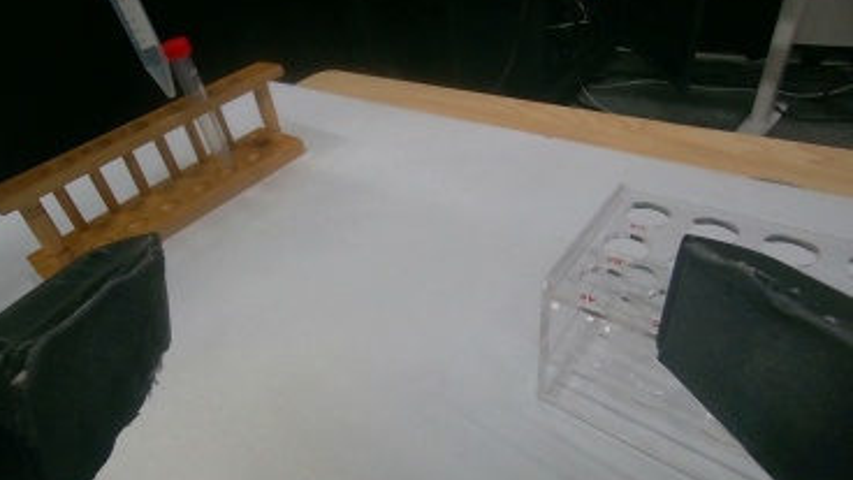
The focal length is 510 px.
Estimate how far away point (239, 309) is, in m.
0.321
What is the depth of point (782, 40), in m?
1.284
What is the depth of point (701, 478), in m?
0.191
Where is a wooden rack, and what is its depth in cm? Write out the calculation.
Location: (168, 202)
Endpoints: (34, 233), (277, 118)
Apparent size = √((277 - 34)² + (233 - 118)²) = 269 px
Actual size ≈ 21.7 cm
Depth = focal length · actual size / apparent size = 510 · 21.7 / 269 = 41.1 cm
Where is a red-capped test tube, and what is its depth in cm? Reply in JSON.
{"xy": [219, 149], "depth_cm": 44.4}
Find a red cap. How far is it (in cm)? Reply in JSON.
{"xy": [181, 47], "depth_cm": 37.6}
